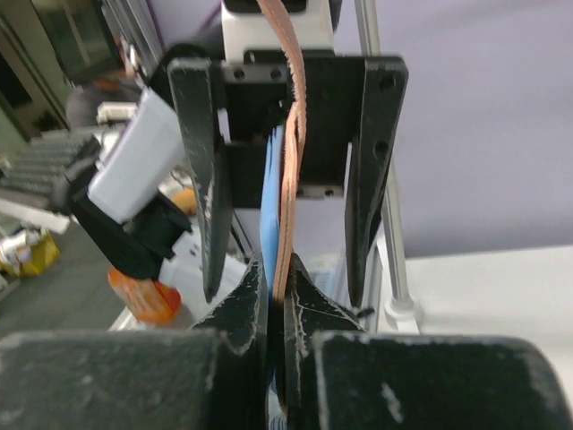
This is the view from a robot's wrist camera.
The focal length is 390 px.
What's the camera's distance to the spot at column 405, row 166?
[A] 67.1 centimeters
[B] 33.1 centimeters
[A]

Checking: how far is the spot at column 1, row 27 from my camera right now?
[A] 394.3 centimeters
[B] 203.9 centimeters
[A]

For this image, determine the depth of the spot at column 70, row 326.
[A] 233.4 centimeters
[B] 164.7 centimeters
[A]

What is the depth value of the spot at column 368, row 269?
[A] 37.7 centimeters
[B] 74.6 centimeters
[C] 19.1 centimeters
[B]

